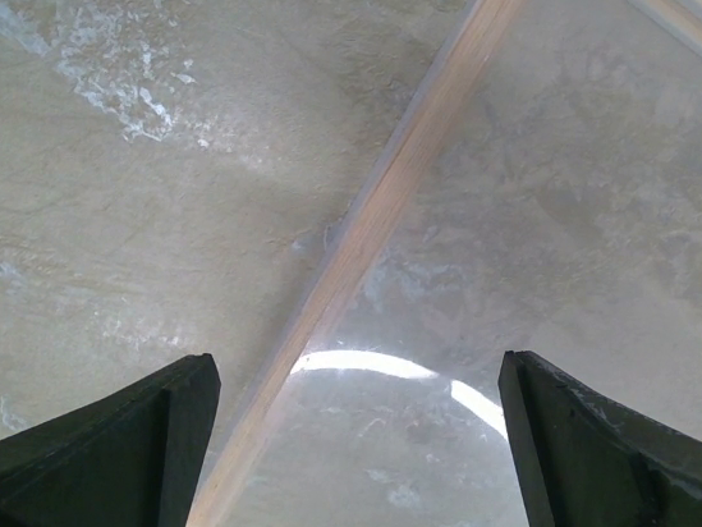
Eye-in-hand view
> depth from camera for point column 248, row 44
0.216 meters.
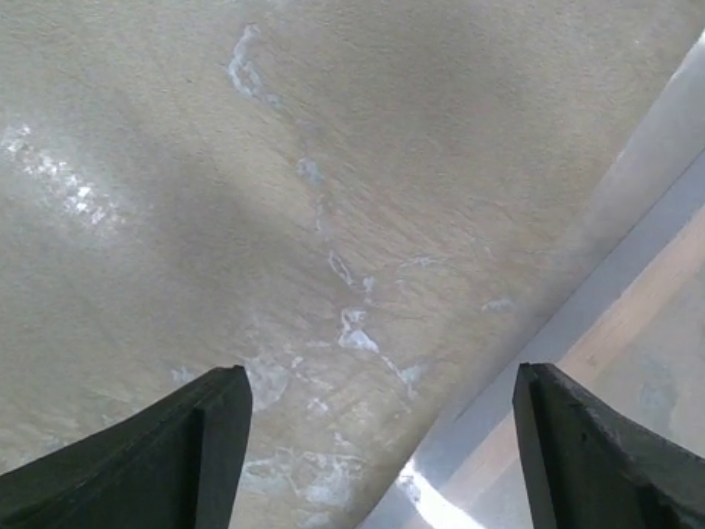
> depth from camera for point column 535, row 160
0.196 meters.
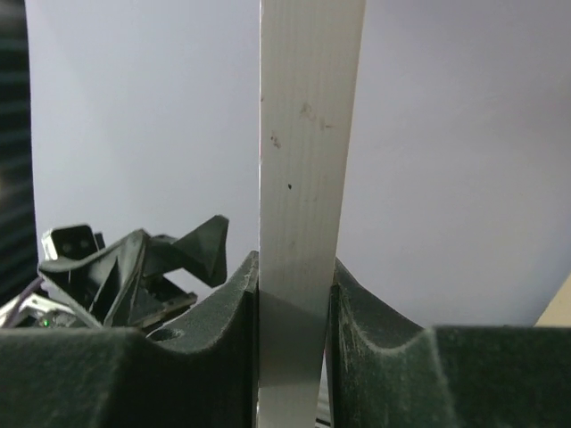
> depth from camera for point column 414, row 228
0.601 meters.
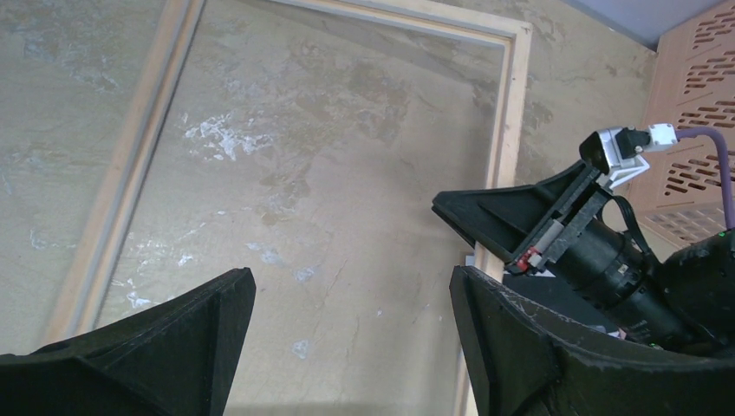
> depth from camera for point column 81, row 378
0.060 meters.
